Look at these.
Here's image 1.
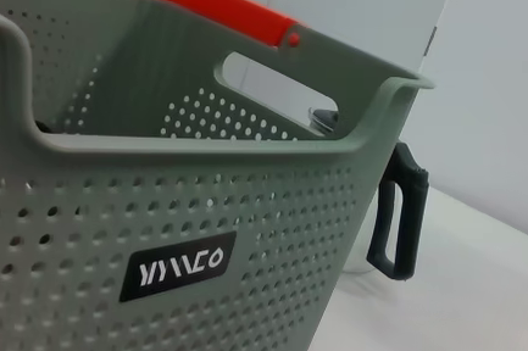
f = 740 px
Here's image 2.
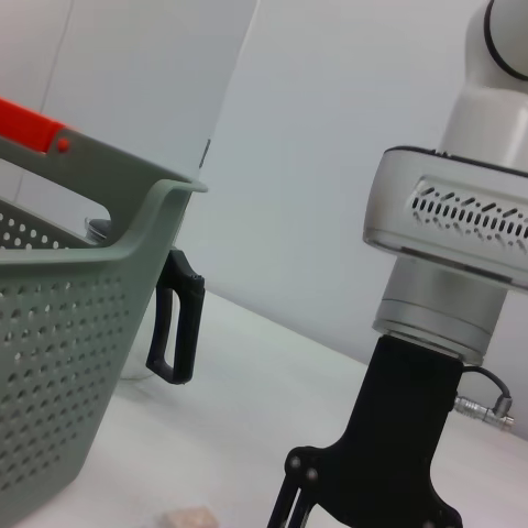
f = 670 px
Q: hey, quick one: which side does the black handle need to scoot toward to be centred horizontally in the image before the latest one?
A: left
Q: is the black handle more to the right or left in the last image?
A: left
